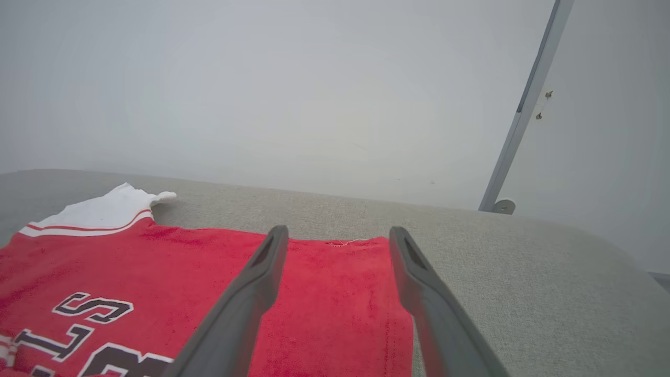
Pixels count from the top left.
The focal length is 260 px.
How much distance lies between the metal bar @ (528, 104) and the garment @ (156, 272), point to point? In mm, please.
582 millimetres

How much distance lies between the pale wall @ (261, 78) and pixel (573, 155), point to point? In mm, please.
597 millimetres

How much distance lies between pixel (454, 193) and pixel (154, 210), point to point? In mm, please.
507 millimetres

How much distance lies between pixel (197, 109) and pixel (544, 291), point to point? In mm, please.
583 millimetres

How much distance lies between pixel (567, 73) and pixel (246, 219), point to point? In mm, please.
545 millimetres

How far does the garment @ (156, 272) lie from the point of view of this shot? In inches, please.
9.5 inches

